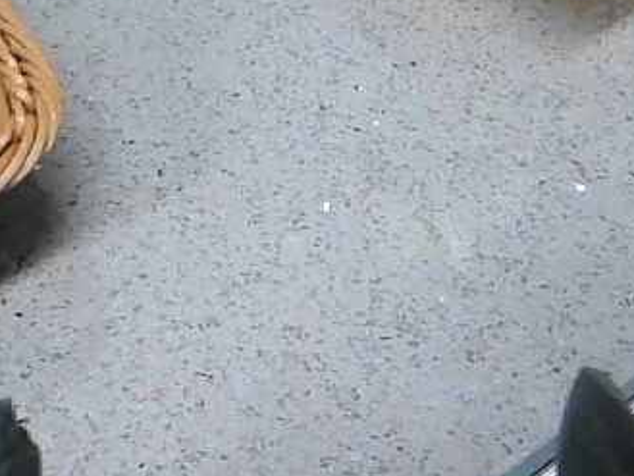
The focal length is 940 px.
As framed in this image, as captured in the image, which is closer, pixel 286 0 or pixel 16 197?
pixel 16 197

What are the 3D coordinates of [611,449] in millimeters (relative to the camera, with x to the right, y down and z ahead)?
(33, 24, 105)

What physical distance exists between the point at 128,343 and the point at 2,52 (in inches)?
3.84

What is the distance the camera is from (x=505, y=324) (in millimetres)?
318

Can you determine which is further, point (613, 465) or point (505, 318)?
point (505, 318)

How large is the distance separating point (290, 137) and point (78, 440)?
137 millimetres

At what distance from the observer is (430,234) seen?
0.338m

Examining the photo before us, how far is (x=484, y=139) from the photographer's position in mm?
363

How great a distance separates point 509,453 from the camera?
293mm

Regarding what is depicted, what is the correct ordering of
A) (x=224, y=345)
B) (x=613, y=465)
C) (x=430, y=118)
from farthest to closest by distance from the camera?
(x=430, y=118) > (x=224, y=345) > (x=613, y=465)

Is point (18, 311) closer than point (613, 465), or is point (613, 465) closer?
point (613, 465)

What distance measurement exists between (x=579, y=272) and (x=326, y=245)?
89 mm

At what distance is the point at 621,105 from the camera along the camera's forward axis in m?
0.377

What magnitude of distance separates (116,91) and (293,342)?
5.01 inches

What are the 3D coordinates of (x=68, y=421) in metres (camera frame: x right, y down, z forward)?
(-0.077, 0.057, 0.291)

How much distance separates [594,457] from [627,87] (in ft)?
0.990

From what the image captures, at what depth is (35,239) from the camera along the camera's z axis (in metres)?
0.326

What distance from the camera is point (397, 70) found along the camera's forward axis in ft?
1.249

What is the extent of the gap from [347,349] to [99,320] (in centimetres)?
8.2

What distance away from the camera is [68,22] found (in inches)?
15.14

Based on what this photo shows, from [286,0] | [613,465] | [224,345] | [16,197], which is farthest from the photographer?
[286,0]

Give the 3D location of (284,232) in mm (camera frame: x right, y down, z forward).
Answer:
(-12, -2, 335)

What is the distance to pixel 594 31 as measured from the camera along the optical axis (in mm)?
398
